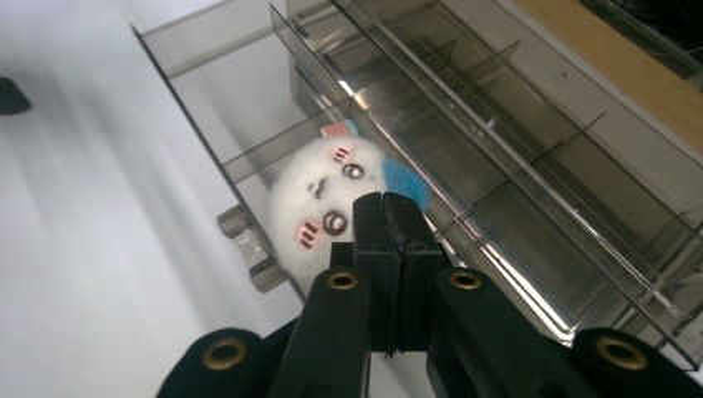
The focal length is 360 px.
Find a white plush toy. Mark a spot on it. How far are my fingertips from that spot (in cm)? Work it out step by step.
Where the fingertips would meet: pixel (379, 226), depth ≈ 11.2 cm
White plush toy: pixel (324, 206), depth ≈ 11.8 cm
Ahead = object depth − fingertip depth = 11.8 − 11.2 = 0.6 cm
Right of the fingertips ≈ -1.7 cm
Down from the fingertips ≈ -0.6 cm
Distance = √(ahead² + right² + down²) = √(0.6² + (-1.7)² + (-0.6)²) = 1.9 cm
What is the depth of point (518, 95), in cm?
25.4
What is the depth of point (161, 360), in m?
0.187
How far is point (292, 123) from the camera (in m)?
0.262
